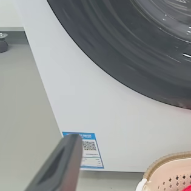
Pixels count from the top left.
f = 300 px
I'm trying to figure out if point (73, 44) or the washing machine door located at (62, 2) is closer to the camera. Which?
The washing machine door located at (62, 2).
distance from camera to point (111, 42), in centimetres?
The depth is 40.7 centimetres.
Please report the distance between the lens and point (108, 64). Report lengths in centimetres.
It's roughly 42.4 centimetres from the lens.
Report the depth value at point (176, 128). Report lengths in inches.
19.7 inches or so.
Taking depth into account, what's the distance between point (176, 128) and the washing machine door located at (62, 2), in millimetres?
273 millimetres or so.
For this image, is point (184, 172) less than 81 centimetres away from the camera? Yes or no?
yes
